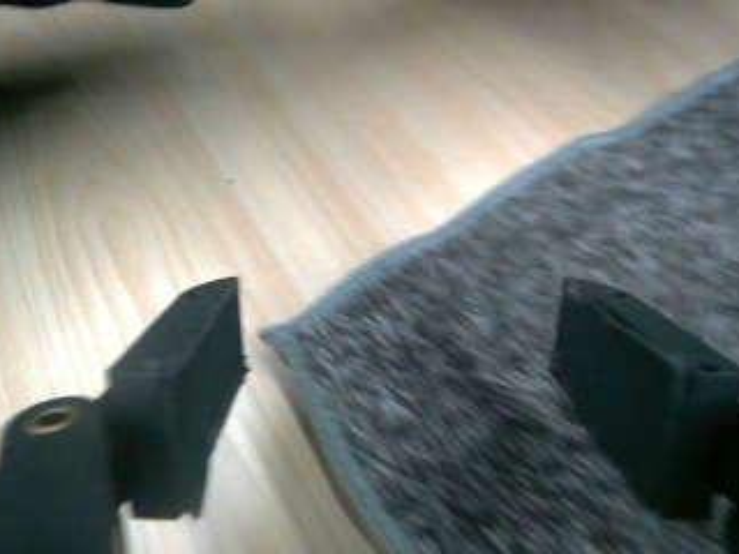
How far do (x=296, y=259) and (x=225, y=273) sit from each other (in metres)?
0.02

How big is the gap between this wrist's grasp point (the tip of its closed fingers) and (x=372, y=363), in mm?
22

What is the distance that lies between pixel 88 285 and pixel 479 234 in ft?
0.37

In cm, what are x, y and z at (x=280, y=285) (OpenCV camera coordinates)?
(-2.5, 0.2, 13.9)

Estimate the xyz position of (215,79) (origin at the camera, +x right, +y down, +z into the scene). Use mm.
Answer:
(-54, -69, 174)

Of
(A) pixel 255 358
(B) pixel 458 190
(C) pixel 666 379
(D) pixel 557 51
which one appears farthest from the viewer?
(D) pixel 557 51

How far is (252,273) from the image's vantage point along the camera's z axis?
0.463ft

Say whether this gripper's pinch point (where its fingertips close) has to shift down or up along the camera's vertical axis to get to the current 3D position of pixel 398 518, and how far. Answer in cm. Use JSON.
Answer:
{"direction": "down", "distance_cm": 4.7}

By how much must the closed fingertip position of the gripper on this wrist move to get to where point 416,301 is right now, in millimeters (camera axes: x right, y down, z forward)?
(7, 0, 23)

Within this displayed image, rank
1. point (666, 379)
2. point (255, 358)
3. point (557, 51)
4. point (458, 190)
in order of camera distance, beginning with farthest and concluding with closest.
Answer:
point (557, 51)
point (458, 190)
point (255, 358)
point (666, 379)

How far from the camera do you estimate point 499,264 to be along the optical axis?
14.0cm

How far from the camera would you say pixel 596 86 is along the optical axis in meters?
0.17

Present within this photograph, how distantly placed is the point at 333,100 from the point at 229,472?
12.0 cm

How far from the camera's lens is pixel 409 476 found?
116 millimetres

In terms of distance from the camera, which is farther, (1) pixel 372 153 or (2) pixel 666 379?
(1) pixel 372 153

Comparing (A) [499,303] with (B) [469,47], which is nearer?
(A) [499,303]

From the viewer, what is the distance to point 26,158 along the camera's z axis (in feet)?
0.53

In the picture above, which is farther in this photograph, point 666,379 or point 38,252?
point 38,252

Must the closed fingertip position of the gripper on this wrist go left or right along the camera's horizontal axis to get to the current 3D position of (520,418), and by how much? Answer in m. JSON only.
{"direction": "right", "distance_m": 0.030}

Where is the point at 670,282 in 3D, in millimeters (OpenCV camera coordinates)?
(82, 2, 138)

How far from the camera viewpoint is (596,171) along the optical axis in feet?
0.51

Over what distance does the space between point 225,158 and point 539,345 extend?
10.9cm

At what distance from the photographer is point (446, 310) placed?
134 mm

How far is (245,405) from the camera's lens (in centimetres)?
12.4

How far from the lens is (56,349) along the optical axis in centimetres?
13.1

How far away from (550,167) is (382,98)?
60 millimetres

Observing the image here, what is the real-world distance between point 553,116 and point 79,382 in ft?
0.53
